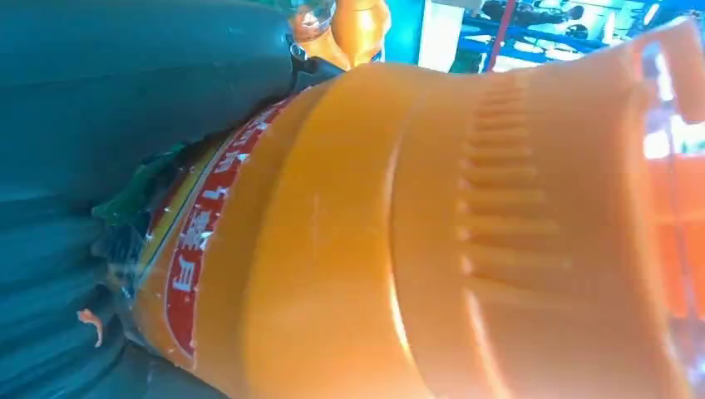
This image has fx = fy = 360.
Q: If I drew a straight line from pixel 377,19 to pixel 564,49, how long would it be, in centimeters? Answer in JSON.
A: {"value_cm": 279.3}
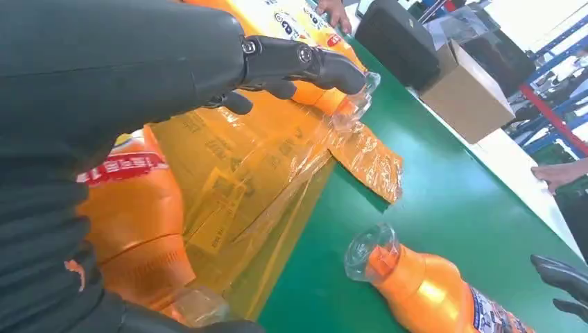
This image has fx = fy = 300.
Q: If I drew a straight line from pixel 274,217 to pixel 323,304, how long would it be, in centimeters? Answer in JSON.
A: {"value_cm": 8.9}
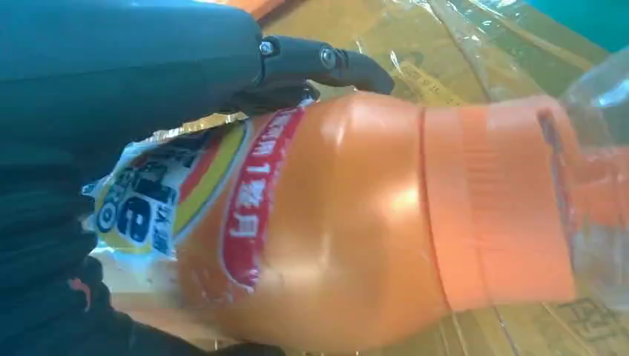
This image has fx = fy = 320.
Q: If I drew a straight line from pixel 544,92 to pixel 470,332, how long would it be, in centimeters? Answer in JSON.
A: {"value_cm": 10.7}
